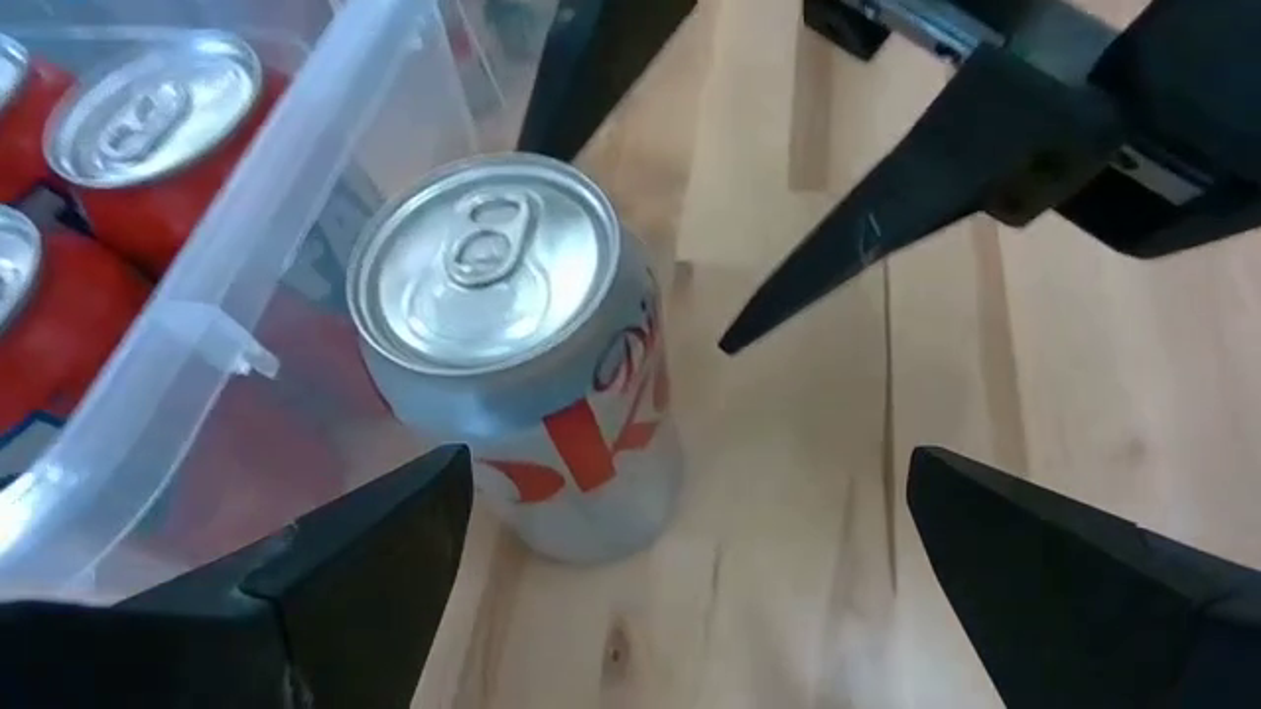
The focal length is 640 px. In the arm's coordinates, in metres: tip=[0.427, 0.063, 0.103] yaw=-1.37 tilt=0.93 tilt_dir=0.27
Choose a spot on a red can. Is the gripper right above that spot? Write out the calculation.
Red can: at (36, 81)
Where the gripper would land: (702, 601)
Gap right in the picture ≈ -0.161 m
Gap up in the picture ≈ 0.104 m
Picture right, in the arm's axes = (cos(yaw), sin(yaw)) = (cos(-1.37), sin(-1.37)) = (0.199, -0.980)
Picture up, in the arm's axes = (-sin(yaw), cos(yaw)) = (0.980, 0.199)
Move = gap right × picture right + gap up × picture up = -0.161 × (0.199, -0.980) + 0.104 × (0.980, 0.199) = (0.070, 0.178) m
Goal = tip + move = (0.427, 0.063) + (0.070, 0.178) = (0.497, 0.241) m
Distance to move = √(0.070² + 0.178²) = 0.191 m
Lined up (within 0.02 m)? 0.191 ≥ 0.02, so no
